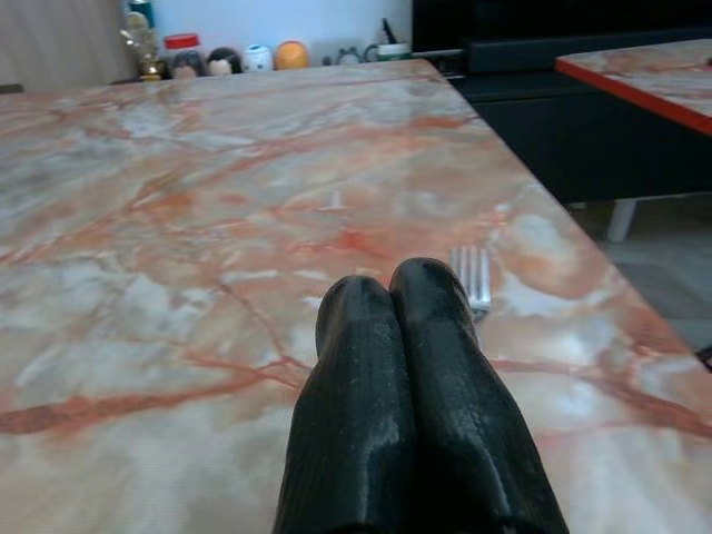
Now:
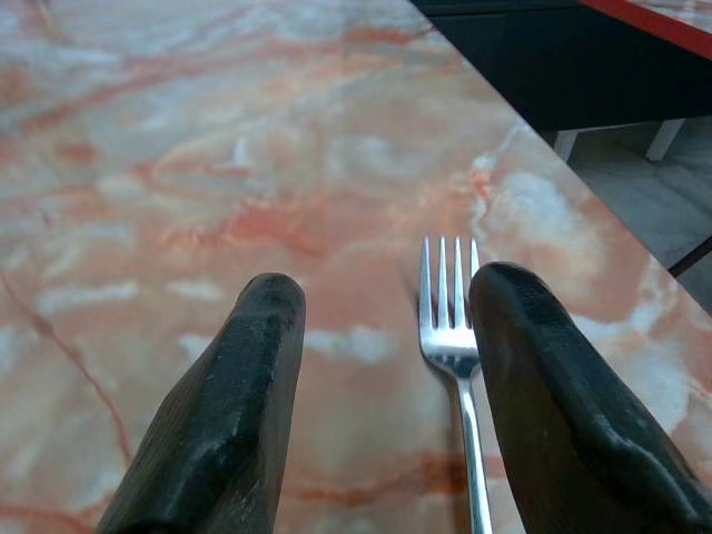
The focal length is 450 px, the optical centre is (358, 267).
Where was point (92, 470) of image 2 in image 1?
[261, 352]
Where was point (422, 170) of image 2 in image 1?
[458, 212]
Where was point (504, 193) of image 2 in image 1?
[513, 226]
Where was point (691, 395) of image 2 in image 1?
[615, 337]
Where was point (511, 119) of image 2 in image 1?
[527, 180]
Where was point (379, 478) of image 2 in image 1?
hidden
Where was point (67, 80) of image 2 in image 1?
[219, 156]
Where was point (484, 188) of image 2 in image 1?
[500, 223]
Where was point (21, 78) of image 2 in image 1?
[191, 155]
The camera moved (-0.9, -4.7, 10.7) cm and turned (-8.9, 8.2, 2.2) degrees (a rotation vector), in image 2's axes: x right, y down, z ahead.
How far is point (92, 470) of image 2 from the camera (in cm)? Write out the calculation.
In image 1: (261, 352)
Lens distortion: small
Without the rotation = (261, 352) rotated by (8.9, -8.2, -2.2) degrees = (195, 288)
Disparity in y = 288 - 470 = -182 px
Pixels from centre = 288 - 267 = 21 px
Depth = (focal length * move down - pixels from centre * move ahead) / disparity = (450 * (-4.7) - 21 * 10.7) / (-182) = (-2115 - 224.7) / (-182) = -2339.7 / (-182) = 12.9 cm
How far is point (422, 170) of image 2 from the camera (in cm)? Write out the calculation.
In image 1: (458, 212)
Lens distortion: small
Without the rotation = (458, 212) rotated by (8.9, -8.2, -2.2) degrees = (391, 138)
Disparity in y = 138 - 170 = -32 px
Pixels from centre = 138 - 267 = -129 px
Depth = (focal length * move down - pixels from centre * move ahead) / disparity = (450 * (-4.7) - (-129) * 10.7) / (-32) = (-2115 - (-1380.3)) / (-32) = -734.7 / (-32) = 23.0 cm
